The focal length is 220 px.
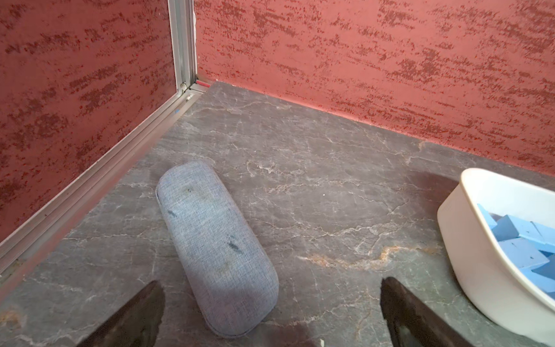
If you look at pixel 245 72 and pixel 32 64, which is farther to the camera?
pixel 245 72

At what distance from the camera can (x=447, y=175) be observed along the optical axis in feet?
1.226

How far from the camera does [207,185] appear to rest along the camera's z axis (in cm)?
21.1

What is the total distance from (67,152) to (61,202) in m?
0.057

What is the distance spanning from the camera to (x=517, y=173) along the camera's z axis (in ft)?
1.398

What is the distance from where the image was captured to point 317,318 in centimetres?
19.0

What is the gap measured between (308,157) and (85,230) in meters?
0.270

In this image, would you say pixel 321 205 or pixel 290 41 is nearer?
pixel 321 205

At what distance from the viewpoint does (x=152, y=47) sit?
356mm

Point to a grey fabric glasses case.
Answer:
(215, 245)

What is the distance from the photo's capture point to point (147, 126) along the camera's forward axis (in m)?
0.372

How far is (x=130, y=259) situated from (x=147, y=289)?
0.426 feet

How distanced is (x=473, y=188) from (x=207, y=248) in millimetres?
328

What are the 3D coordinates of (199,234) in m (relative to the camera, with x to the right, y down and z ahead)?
(-0.066, 0.048, 0.184)

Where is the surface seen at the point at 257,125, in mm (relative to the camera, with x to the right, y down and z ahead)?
(-33, -75, 363)

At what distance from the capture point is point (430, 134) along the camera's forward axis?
1.521 ft

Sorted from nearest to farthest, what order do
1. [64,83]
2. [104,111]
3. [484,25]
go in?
[64,83], [104,111], [484,25]

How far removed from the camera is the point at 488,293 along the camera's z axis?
8.09 inches

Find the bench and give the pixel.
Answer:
(334,174)
